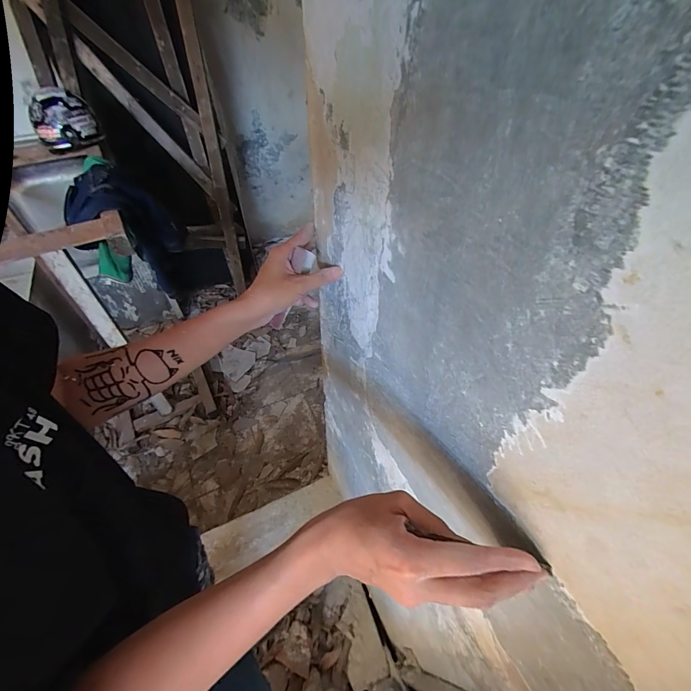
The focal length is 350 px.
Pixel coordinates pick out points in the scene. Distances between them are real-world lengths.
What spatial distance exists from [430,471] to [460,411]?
0.119 meters

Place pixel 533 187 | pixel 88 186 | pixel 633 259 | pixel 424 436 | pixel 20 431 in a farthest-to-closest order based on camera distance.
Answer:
pixel 88 186, pixel 424 436, pixel 20 431, pixel 533 187, pixel 633 259

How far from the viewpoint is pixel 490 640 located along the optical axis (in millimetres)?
365

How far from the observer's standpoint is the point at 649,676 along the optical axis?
0.624 ft

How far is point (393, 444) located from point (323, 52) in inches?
15.75

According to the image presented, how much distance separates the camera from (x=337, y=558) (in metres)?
0.253

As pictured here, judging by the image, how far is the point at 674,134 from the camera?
105 millimetres

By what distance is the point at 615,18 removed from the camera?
106 millimetres

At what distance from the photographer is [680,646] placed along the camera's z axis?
0.542 ft

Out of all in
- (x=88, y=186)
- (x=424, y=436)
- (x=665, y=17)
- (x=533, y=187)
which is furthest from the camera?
(x=88, y=186)

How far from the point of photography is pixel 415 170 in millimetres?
218

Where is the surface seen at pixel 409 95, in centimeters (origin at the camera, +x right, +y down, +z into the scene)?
(3.7, -14.6, 20.1)

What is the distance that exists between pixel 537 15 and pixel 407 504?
0.271m

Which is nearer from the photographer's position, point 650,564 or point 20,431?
point 650,564

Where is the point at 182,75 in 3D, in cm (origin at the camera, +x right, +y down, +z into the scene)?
(-79.4, -131.8, 166.9)

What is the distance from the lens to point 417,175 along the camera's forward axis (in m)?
0.219

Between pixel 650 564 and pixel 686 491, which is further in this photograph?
pixel 650 564

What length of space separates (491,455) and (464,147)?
0.656 ft

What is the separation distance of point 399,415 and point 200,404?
1611 mm

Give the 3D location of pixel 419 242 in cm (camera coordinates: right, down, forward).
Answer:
(5.2, -7.2, 24.1)

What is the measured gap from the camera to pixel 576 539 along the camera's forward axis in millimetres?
203

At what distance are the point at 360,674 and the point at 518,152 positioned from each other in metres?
1.292

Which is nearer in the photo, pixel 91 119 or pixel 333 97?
pixel 333 97
